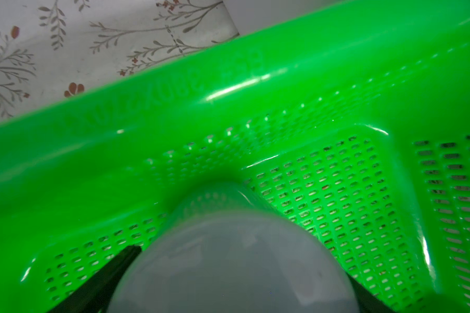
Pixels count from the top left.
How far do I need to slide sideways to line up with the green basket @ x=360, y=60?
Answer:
1.7 inches right
